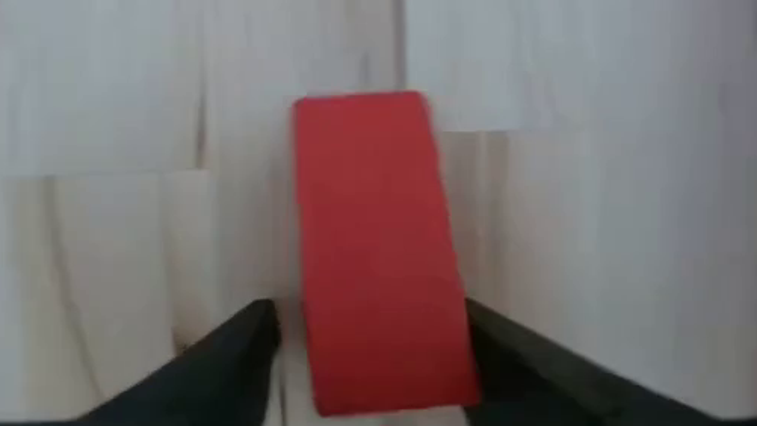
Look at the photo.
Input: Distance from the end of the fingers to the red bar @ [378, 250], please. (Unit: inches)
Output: 1.4 in
